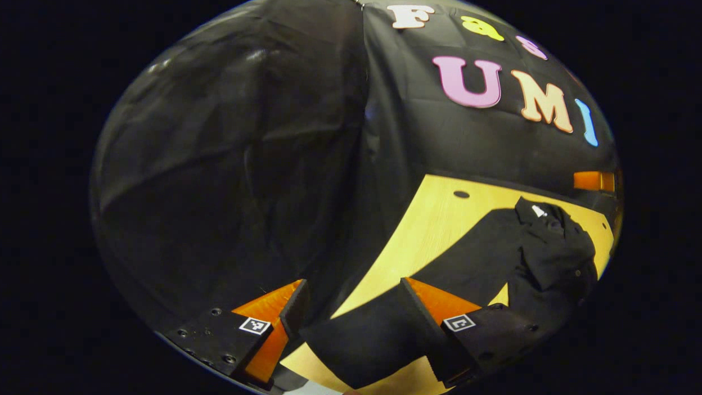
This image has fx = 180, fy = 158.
How far into the scene is the surface at (314, 142), counting from the camera, in centimeters? Number only.
41.6
What's the range from the camera to the surface at (288, 103), in centimeters? Number only.
32.1
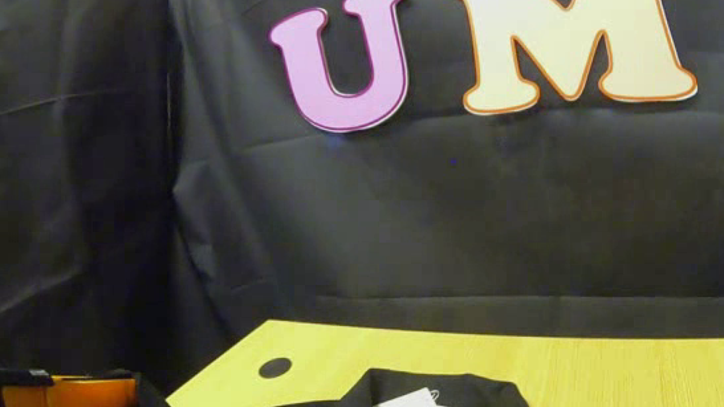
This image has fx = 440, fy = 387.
How far into the scene is the surface at (263, 28), counting from the camera, in centimeters? Number only.
87.0
What's the range from the camera to the surface at (458, 252), in centimeters? Number only.
76.6
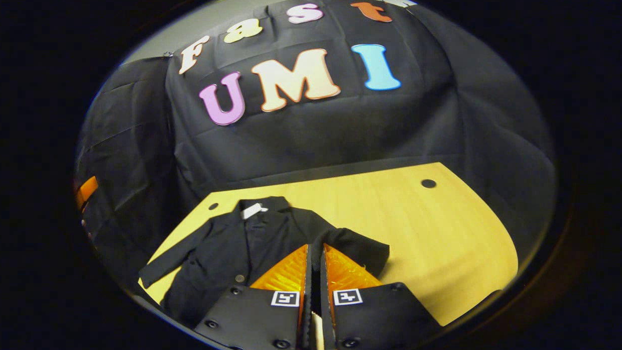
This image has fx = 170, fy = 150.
How far into the scene is the surface at (285, 80), counting from the camera, in centimeters? Number only.
63.9
What's the range from the camera to the surface at (172, 184), in centimeters? Number only.
82.3
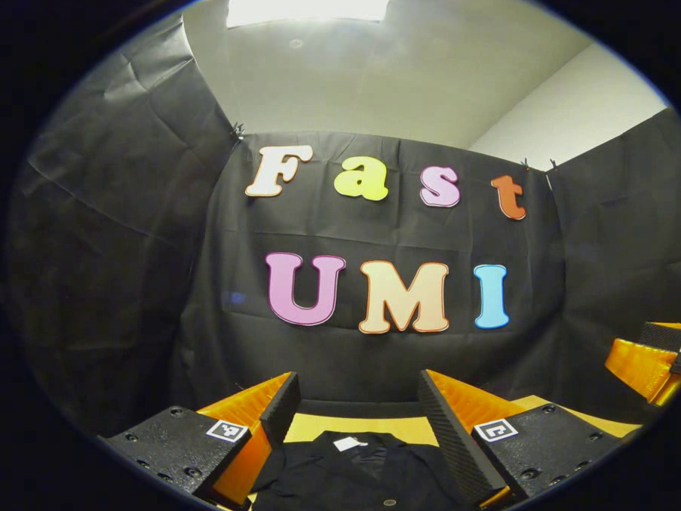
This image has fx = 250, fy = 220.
How far into the scene is the surface at (355, 306), counting from the camera, in centimeters? Number only.
79.3
What's the range from the camera to the surface at (308, 125), in centimeters? Number only.
225.0
